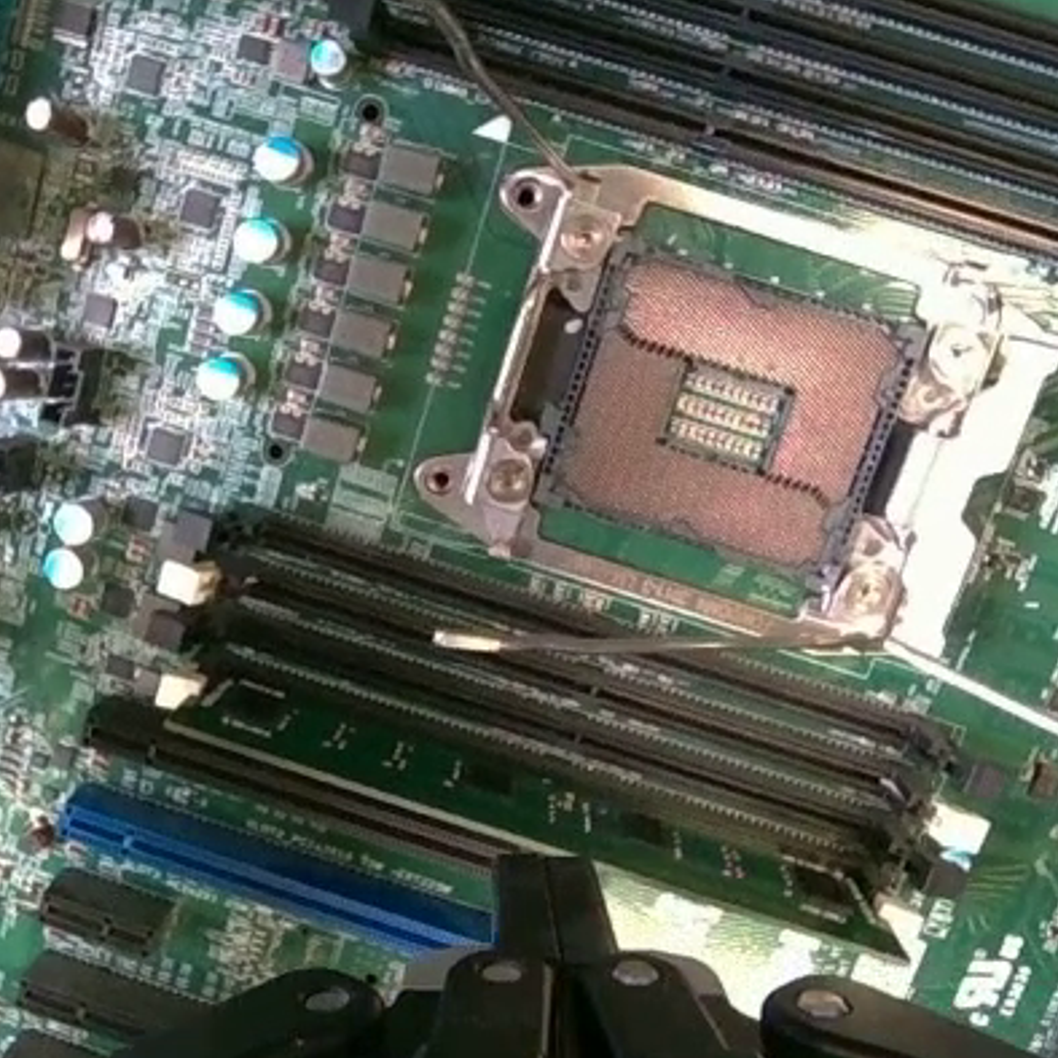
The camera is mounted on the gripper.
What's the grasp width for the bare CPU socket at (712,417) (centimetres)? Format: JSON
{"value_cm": 5.8}
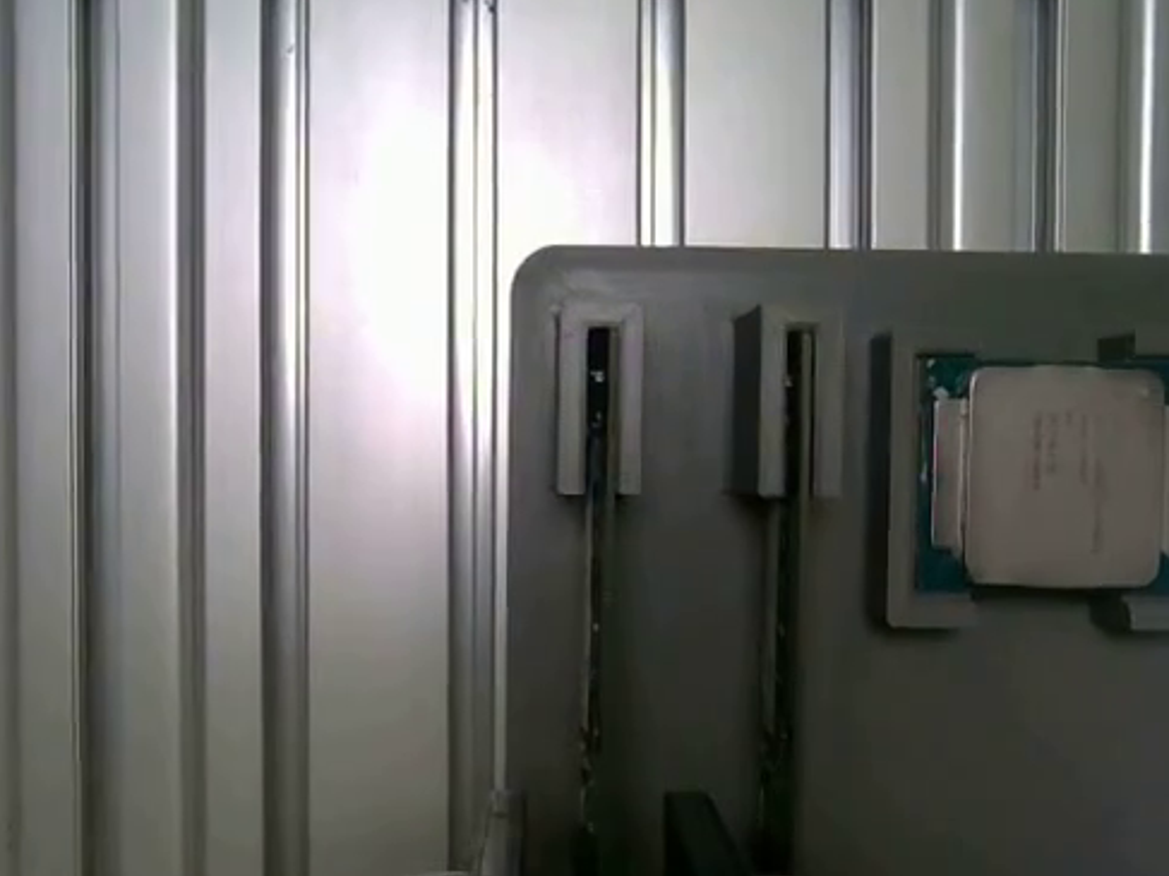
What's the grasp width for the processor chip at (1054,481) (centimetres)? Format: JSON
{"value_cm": 3.8}
